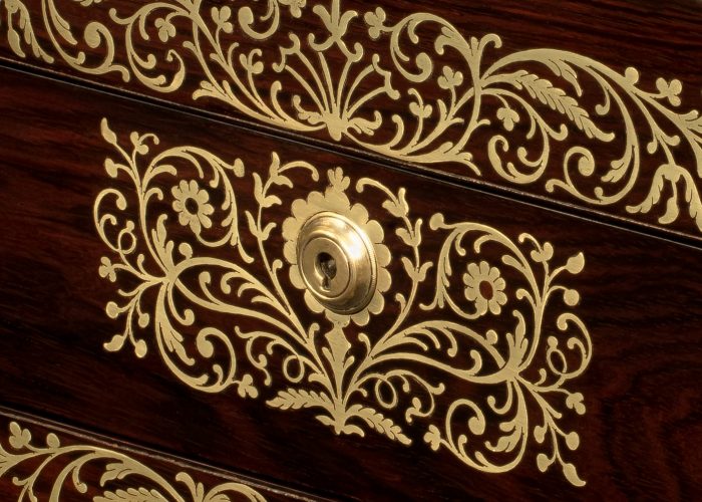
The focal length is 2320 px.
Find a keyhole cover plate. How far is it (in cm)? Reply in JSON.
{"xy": [337, 262], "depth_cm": 45.9}
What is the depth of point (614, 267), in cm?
43.8
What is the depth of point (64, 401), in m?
0.51
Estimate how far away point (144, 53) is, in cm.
47.3
